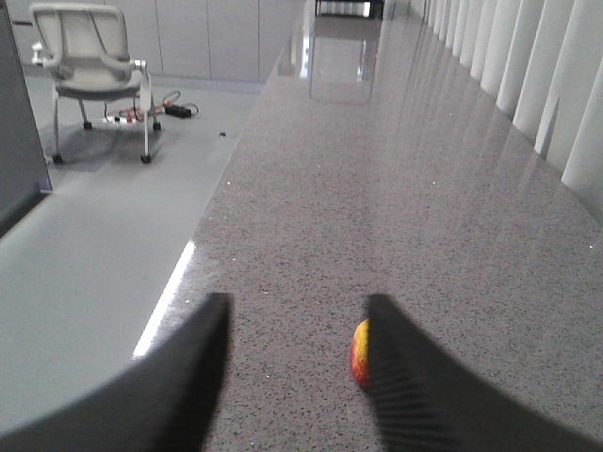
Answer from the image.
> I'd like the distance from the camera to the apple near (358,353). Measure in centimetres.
I'd estimate 44.5 cm.
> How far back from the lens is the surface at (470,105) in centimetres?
Looks like 126.4 cm.
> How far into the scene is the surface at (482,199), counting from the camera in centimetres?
Approximately 82.1 cm.
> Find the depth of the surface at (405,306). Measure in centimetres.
Around 57.6 cm.
